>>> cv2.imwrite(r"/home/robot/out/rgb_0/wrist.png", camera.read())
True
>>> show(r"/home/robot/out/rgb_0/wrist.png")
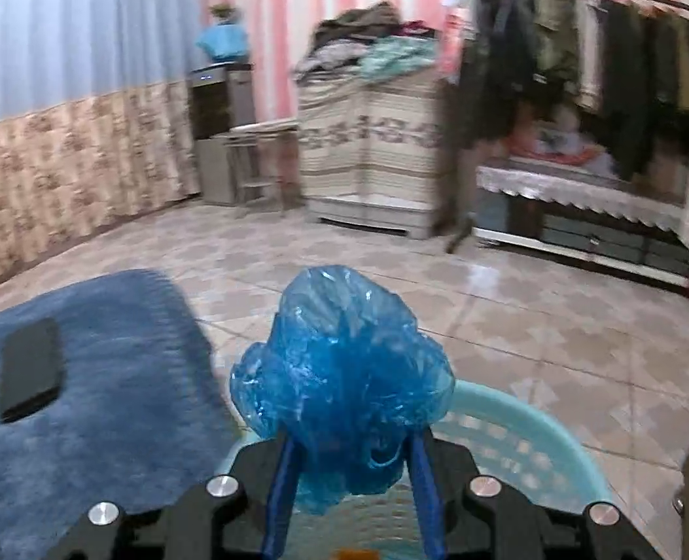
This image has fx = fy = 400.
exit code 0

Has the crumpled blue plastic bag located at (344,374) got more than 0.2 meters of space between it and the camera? No.
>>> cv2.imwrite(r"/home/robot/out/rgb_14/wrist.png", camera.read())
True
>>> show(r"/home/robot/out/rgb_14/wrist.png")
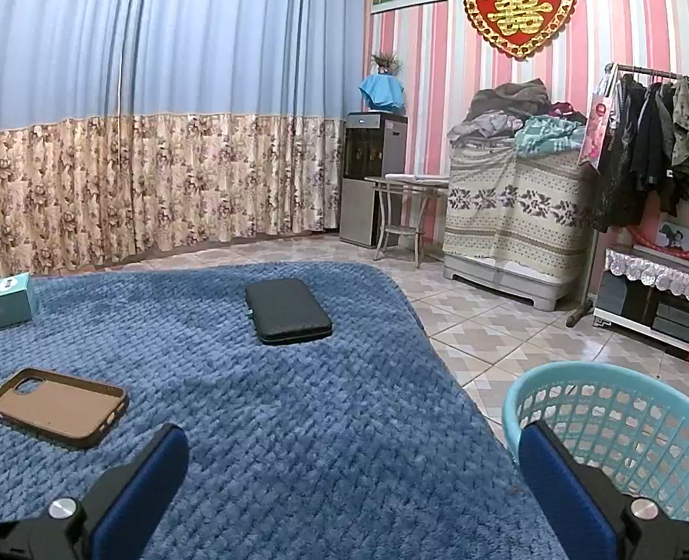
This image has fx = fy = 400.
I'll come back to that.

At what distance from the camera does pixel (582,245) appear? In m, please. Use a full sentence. From the lens, pixel (582,245) is about 1.89 meters away.
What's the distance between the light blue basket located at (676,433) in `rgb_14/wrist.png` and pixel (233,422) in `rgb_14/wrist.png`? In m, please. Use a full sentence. The straight-line distance between the light blue basket located at (676,433) in `rgb_14/wrist.png` and pixel (233,422) in `rgb_14/wrist.png` is 0.45 meters.
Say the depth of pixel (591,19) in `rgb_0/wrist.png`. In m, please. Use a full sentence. Pixel (591,19) in `rgb_0/wrist.png` has a depth from the camera of 1.15 meters.
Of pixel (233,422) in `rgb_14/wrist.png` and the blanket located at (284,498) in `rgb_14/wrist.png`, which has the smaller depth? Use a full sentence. In the comparison between pixel (233,422) in `rgb_14/wrist.png` and the blanket located at (284,498) in `rgb_14/wrist.png`, the closer to the camera is the blanket located at (284,498) in `rgb_14/wrist.png`.
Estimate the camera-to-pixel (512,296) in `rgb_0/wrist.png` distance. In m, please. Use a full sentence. The distance between the lens and pixel (512,296) in `rgb_0/wrist.png` is 1.45 meters.
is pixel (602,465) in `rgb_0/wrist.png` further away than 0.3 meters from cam Yes.
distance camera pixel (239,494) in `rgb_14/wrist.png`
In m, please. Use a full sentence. Pixel (239,494) in `rgb_14/wrist.png` has a depth from the camera of 0.22 meters.
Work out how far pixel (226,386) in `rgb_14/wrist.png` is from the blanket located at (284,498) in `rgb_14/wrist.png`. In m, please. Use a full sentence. A straight line from pixel (226,386) in `rgb_14/wrist.png` to the blanket located at (284,498) in `rgb_14/wrist.png` would be 0.14 meters long.
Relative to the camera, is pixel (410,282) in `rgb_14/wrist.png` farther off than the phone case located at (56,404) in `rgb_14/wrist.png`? Yes.
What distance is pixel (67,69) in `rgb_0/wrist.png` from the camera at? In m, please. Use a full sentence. Looking through the camera, pixel (67,69) in `rgb_0/wrist.png` is about 1.85 meters away.
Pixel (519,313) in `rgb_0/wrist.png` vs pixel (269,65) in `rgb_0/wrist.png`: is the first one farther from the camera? No.
